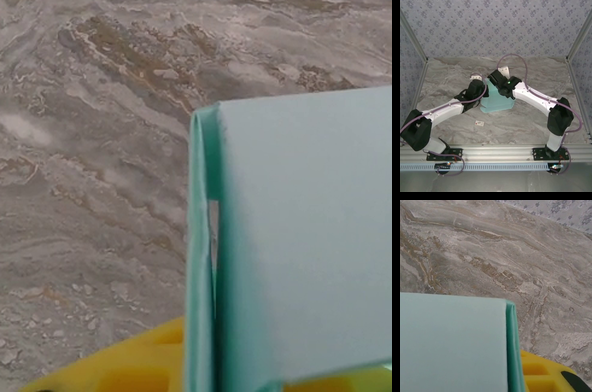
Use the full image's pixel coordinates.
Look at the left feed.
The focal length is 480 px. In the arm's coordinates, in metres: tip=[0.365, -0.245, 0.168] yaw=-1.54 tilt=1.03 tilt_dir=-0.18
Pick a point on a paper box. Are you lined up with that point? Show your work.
Paper box: at (391, 239)
Where the gripper would land if lowered vertically: (223, 344)
Error right in the image ~ 0.014 m
Error up in the image ~ 0.010 m
Image right, in the arm's axes = (cos(yaw), sin(yaw)) = (cos(-1.54), sin(-1.54)) = (0.031, -1.000)
Image up, in the arm's axes = (-sin(yaw), cos(yaw)) = (1.000, 0.031)
Move = error right * image right + error up * image up = 0.014 * (0.031, -1.000) + 0.010 * (1.000, 0.031) = (0.010, -0.014) m
New position = tip + move = (0.365, -0.245) + (0.010, -0.014) = (0.375, -0.259) m
Distance to move = sqrt(0.010**2 + (-0.014)**2) = 0.017 m
Lined up (within 0.02 m)? 0.017 < 0.02, so yes
